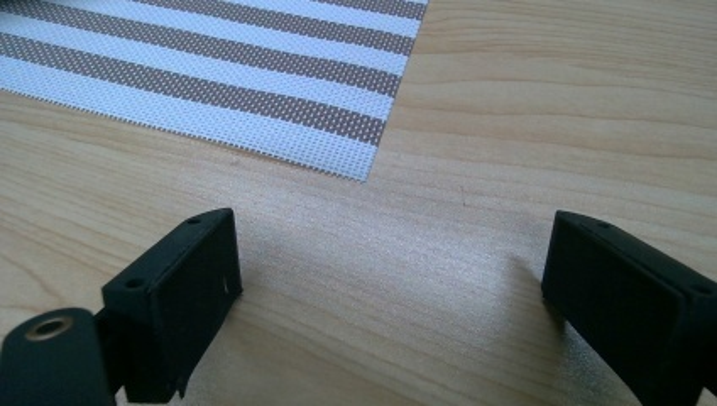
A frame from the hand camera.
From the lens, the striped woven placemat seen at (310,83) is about 13.7 cm away.
